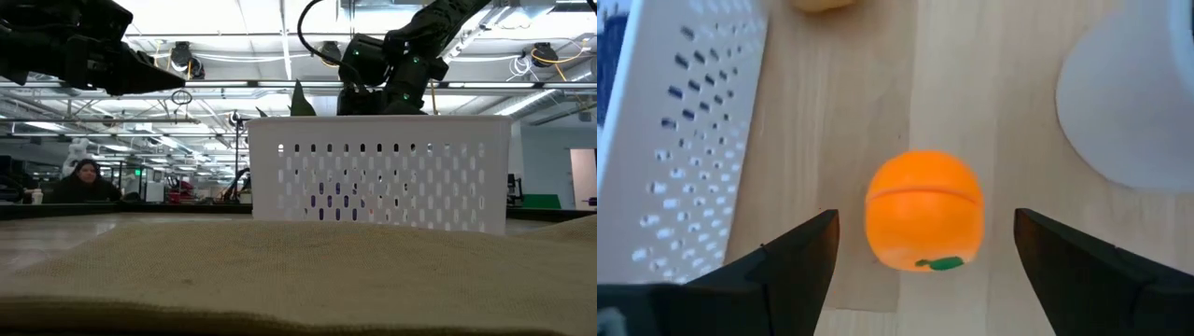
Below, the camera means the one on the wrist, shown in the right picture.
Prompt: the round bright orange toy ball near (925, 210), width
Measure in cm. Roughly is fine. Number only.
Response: 5

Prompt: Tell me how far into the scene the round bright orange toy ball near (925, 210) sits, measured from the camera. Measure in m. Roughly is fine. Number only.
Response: 0.12

